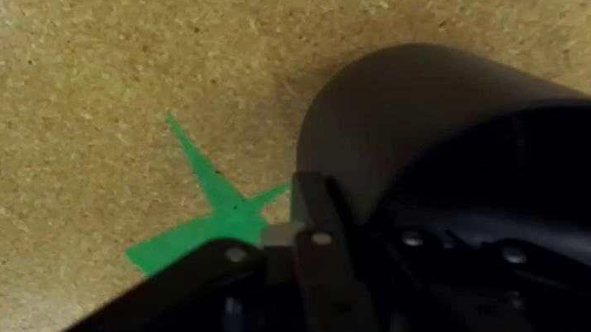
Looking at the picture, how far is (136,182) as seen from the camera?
0.26 meters

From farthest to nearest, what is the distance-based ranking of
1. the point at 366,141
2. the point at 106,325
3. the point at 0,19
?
the point at 0,19 > the point at 366,141 > the point at 106,325

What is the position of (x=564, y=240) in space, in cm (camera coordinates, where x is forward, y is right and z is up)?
(15.4, 6.3, -1.7)

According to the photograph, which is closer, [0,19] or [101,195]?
[0,19]

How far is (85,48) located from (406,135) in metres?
0.14

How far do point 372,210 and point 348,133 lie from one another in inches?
1.82

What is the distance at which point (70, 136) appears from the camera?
0.25 m

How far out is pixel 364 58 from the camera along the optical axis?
0.788 ft

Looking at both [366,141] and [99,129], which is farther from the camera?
[99,129]

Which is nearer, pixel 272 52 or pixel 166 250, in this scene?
pixel 272 52

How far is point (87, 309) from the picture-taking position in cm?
27.7

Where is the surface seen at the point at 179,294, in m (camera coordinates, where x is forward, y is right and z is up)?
(0.107, -0.020, -0.023)

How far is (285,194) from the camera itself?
26.6cm

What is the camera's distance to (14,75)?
237mm

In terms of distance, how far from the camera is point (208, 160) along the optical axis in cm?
25.8

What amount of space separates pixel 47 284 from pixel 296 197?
0.16 m

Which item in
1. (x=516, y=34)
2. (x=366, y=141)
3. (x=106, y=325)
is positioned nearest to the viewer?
(x=106, y=325)

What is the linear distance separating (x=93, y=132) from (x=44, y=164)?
0.03 metres

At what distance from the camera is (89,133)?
249 mm

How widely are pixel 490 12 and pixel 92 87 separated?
16.2cm

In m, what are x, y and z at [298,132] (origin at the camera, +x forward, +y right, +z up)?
(0.258, 0.001, 0.014)

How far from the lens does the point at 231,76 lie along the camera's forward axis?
247mm

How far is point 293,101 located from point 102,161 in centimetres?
8.5
